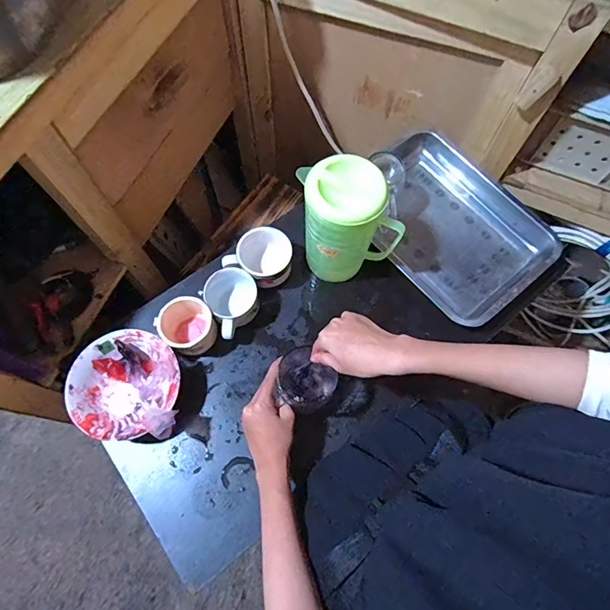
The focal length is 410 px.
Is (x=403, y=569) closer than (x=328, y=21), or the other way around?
(x=403, y=569)

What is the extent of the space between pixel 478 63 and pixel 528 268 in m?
0.36

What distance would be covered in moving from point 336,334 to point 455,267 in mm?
354

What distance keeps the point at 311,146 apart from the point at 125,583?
127.5 cm

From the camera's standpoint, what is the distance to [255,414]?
520 millimetres

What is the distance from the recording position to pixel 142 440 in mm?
598

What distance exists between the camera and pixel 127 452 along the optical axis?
59.4 cm

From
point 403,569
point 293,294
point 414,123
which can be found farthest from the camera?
point 414,123

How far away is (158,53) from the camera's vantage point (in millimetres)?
644

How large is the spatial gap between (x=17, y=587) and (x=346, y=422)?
3.872 feet

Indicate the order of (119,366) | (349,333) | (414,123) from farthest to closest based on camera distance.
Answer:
(414,123)
(119,366)
(349,333)

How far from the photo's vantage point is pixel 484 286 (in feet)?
2.33

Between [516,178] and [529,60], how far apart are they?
251 mm

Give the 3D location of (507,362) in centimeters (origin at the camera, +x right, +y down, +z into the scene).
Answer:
(21.1, 6.0, 42.8)

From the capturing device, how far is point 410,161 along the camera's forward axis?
82.1 cm

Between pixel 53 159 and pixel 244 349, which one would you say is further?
pixel 244 349

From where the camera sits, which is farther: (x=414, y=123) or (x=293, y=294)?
(x=414, y=123)

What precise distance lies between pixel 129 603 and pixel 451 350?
47.49 inches

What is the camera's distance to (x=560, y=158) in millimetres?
830

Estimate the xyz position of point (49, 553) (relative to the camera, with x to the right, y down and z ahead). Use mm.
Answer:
(-725, 707, 1164)

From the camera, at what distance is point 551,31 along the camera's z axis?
23.56 inches

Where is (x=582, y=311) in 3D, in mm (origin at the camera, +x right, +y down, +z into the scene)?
(723, 17, 1067)

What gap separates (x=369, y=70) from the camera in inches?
30.78
